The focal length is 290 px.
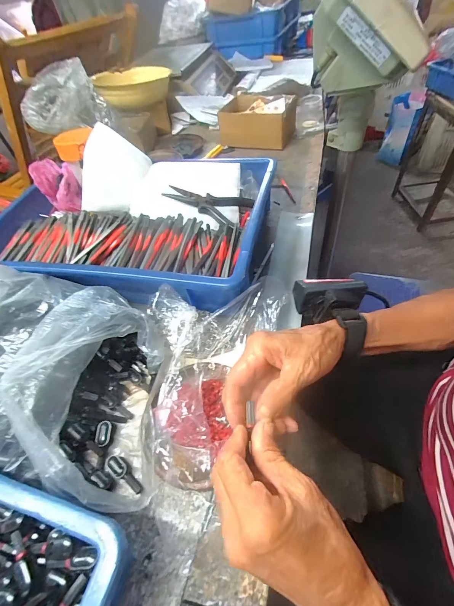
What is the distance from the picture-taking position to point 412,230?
1.33m

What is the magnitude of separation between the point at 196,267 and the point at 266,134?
1.449ft

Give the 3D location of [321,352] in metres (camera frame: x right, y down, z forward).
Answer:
(0.078, 0.041, 0.241)

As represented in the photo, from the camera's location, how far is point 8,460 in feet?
0.83

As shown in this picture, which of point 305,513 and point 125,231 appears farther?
point 125,231

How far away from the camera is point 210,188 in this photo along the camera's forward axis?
1.624 feet

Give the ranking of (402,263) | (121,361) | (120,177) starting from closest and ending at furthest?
(121,361)
(120,177)
(402,263)

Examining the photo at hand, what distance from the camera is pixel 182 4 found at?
1011 millimetres

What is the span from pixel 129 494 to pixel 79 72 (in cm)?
72.3

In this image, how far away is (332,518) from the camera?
0.17m

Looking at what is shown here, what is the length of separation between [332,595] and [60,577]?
0.19m

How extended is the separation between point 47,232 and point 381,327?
1.562 ft

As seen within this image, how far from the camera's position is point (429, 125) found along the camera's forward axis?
1.47 metres

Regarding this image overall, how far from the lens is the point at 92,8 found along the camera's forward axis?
3.370 ft

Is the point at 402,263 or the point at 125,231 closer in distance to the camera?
the point at 125,231

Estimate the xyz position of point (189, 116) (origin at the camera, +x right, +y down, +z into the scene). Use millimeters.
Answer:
(-99, -484, 760)

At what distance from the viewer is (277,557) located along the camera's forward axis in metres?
0.15

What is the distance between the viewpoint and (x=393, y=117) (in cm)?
155.9

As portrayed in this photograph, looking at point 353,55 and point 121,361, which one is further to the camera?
point 353,55

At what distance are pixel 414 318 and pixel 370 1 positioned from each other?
36.5cm

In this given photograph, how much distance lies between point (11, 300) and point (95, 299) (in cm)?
7.6

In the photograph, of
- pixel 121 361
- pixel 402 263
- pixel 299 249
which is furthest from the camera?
pixel 402 263

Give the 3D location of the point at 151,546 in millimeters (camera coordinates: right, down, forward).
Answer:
(-62, 200, 240)
